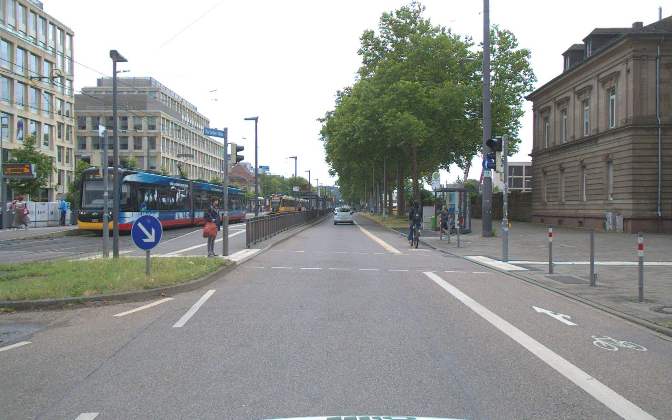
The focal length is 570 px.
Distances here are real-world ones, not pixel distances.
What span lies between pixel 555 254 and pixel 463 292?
9897mm

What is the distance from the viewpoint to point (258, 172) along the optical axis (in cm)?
2209

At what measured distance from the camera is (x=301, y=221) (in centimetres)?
4119

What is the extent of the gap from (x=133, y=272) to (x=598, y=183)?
98.2 feet

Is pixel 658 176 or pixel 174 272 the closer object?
pixel 174 272

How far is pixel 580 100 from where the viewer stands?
36.1 m

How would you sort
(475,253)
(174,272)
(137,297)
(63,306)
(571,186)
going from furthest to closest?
1. (571,186)
2. (475,253)
3. (174,272)
4. (137,297)
5. (63,306)

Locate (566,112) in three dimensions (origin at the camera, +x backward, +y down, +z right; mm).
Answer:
(-38154, -6022, 15214)

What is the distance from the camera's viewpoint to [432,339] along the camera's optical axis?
21.9 ft

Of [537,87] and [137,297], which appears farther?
[537,87]

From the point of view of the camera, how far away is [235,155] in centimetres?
1615

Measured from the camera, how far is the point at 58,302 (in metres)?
8.04

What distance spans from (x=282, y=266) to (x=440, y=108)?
30.6m

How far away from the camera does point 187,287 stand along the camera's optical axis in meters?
9.71

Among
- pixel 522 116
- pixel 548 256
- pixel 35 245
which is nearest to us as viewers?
pixel 548 256

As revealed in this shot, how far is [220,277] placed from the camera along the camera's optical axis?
11610 mm

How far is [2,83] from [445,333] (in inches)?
2601

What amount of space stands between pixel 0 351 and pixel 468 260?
13.3 meters

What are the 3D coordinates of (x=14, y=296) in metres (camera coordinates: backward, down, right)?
(-8.12, 1.24, -4.71)

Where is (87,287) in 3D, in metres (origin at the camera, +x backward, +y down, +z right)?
(-9.05, 1.24, -4.06)

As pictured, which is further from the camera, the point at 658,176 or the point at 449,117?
the point at 449,117

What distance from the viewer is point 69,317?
7.61 meters

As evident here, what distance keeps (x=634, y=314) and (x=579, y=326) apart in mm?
1453
